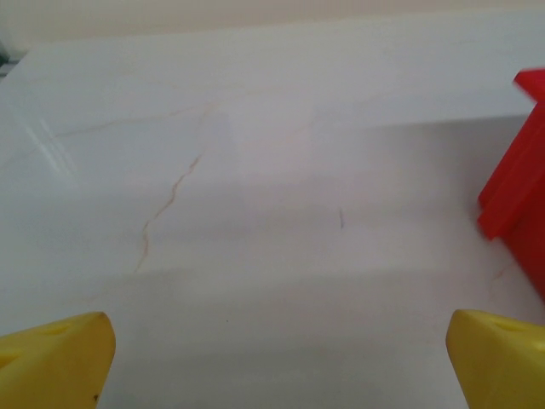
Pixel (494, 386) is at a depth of 7.4 centimetres.
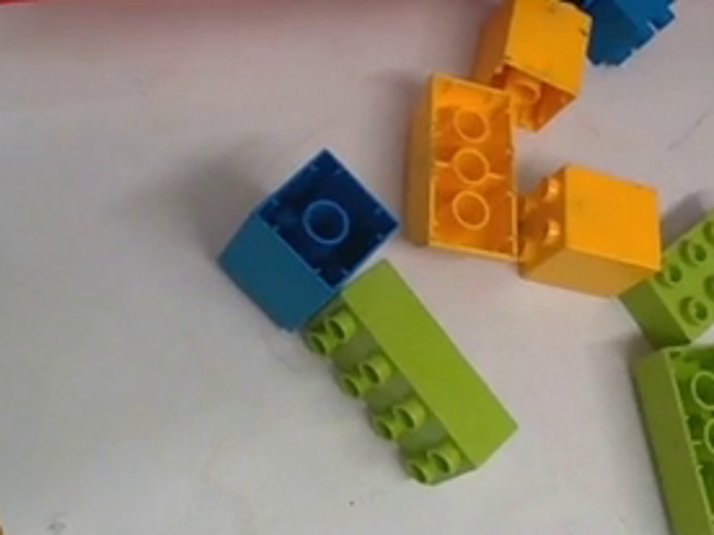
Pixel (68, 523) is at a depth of 27.8 centimetres.
